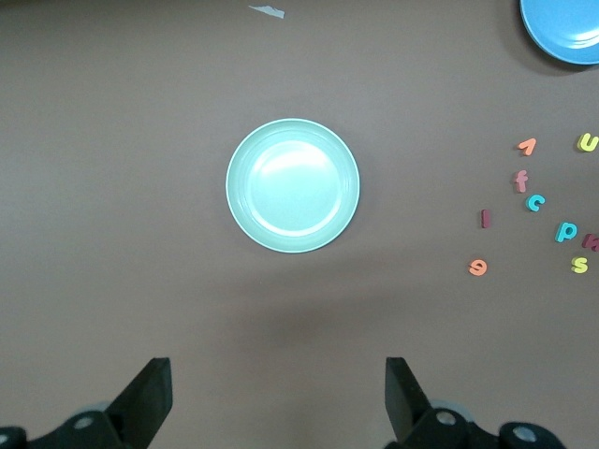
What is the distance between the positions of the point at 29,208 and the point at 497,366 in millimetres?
794

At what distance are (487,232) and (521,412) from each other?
0.308 metres

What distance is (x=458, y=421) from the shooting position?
10.2 cm

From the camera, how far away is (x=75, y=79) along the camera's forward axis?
1.799ft

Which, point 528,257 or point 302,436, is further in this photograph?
point 302,436

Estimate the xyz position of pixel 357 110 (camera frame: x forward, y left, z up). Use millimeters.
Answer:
(546, -84, 178)

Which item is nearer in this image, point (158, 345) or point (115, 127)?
point (115, 127)

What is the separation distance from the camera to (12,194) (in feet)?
1.868

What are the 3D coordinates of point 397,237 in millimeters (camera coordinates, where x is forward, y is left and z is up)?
(565, -148, -13)

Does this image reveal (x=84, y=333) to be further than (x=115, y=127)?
Yes

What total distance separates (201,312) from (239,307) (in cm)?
6.2

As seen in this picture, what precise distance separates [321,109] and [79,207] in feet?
1.344

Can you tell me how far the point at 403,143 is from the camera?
0.550 m

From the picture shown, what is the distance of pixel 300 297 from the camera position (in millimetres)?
579

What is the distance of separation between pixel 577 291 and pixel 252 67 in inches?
24.25

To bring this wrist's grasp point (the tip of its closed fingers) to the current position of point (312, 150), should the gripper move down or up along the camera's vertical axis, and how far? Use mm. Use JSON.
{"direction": "up", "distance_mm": 181}

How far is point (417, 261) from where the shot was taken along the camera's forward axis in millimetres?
569

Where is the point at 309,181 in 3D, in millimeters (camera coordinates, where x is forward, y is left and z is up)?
(553, -11, 71)

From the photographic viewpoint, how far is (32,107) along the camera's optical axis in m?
0.554

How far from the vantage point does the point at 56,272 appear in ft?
1.909

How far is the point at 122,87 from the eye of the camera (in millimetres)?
549

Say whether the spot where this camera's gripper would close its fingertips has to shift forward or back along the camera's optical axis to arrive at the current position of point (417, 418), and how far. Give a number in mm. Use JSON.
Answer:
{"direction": "back", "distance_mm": 52}

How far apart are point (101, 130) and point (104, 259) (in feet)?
0.665

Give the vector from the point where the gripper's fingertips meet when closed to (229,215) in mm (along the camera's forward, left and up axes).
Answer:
(402, 103, 83)

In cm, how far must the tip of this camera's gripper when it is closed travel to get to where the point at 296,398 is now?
48.5
